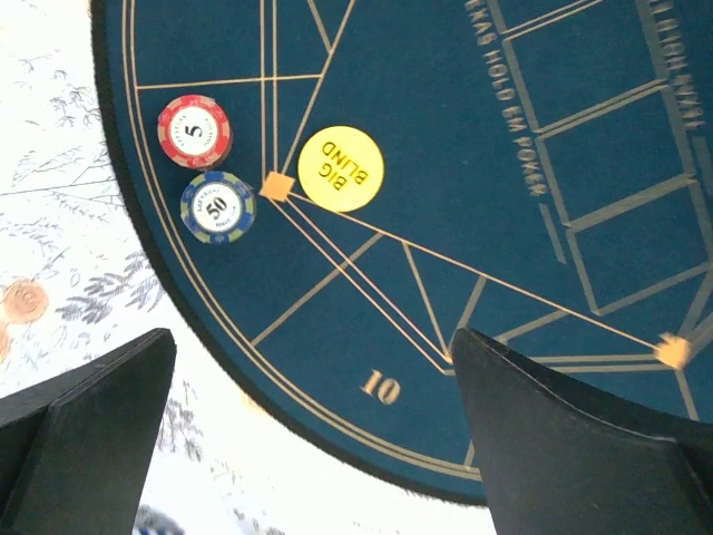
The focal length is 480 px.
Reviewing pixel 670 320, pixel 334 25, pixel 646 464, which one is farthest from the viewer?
pixel 670 320

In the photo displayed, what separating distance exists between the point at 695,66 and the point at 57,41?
391 millimetres

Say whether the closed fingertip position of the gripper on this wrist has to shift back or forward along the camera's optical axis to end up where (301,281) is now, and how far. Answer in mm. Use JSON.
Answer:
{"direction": "forward", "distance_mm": 151}

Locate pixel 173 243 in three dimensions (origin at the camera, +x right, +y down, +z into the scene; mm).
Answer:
(-113, -15, 287)

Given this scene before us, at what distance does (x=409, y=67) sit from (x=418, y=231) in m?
0.099

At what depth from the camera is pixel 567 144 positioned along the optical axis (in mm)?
311

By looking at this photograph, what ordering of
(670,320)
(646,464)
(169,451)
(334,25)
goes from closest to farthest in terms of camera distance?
(646,464) < (334,25) < (169,451) < (670,320)

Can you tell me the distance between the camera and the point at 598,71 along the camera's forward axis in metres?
0.308

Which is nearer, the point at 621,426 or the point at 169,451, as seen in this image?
the point at 621,426

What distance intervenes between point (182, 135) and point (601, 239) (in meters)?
0.269

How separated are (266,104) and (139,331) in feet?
0.532

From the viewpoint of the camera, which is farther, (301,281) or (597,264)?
(597,264)

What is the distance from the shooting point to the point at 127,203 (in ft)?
0.923

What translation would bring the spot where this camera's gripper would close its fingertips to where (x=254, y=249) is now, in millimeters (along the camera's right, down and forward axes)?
(-51, -32, 145)

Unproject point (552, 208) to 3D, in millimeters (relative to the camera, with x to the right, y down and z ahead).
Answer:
(124, -37, 315)

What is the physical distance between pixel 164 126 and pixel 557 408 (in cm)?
25.0

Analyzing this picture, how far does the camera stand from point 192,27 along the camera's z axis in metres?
0.274

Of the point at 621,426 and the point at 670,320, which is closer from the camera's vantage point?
the point at 621,426

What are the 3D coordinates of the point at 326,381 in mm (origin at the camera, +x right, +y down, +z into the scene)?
(-20, 74, 310)

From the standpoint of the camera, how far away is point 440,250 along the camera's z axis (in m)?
0.309

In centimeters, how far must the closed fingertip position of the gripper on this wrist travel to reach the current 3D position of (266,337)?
16.1

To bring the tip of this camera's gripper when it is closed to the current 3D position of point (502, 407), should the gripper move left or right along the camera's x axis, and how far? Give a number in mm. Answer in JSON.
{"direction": "right", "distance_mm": 46}

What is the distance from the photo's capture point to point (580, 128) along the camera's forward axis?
311 mm

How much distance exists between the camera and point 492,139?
0.305m

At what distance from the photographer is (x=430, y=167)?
0.989ft

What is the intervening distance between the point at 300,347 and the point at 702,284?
273 millimetres

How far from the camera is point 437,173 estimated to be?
0.992ft
